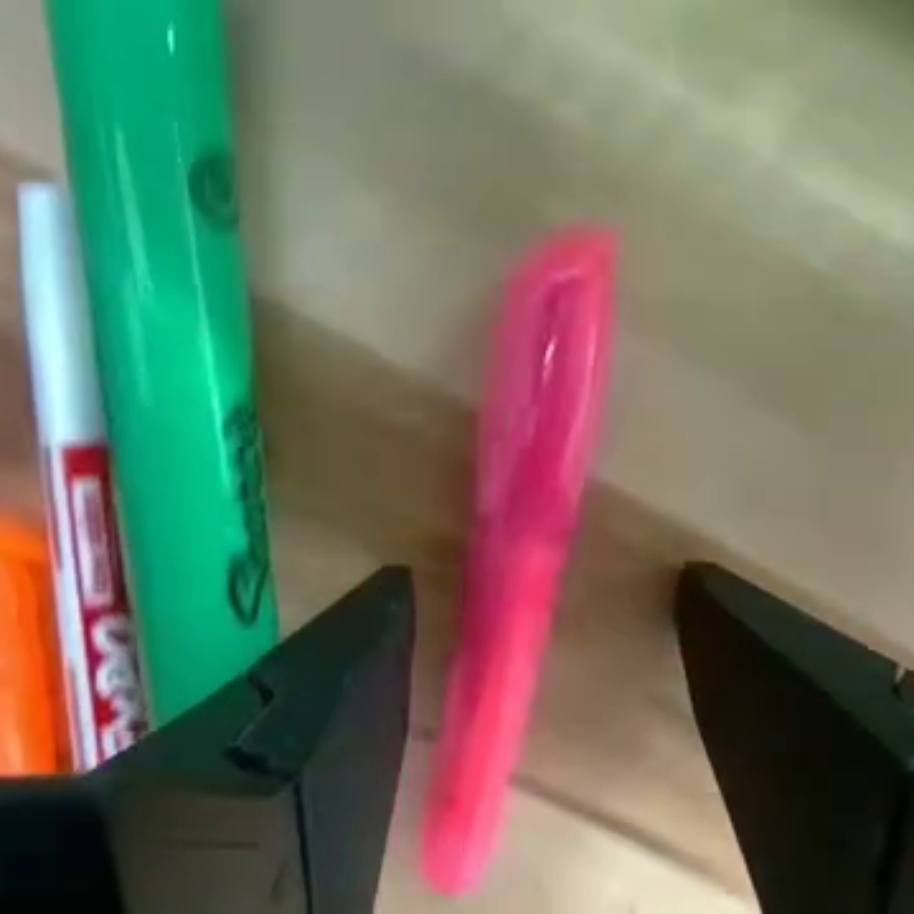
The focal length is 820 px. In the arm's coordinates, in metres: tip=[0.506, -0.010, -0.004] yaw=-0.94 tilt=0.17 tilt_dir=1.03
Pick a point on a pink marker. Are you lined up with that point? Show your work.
Pink marker: pixel (511, 531)
Spot straight below the gripper: (555, 596)
Offset right in the picture ≈ -0.005 m
Offset up in the picture ≈ 0.011 m
Picture right, in the arm's axes = (cos(yaw), sin(yaw)) = (cos(-0.94), sin(-0.94)) = (0.590, -0.808)
Picture up, in the arm's axes = (-sin(yaw), cos(yaw)) = (0.808, 0.590)
Move = offset right · picture right + offset up · picture up = -0.005 · (0.590, -0.808) + 0.011 · (0.808, 0.590) = (0.006, 0.011) m
Goal = tip + move = (0.506, -0.010) + (0.006, 0.011) = (0.512, 0.001) m
Distance to move = √(0.006² + 0.011²) = 0.013 m
Lined up (within 0.02 m)? 0.013 < 0.02, so yes
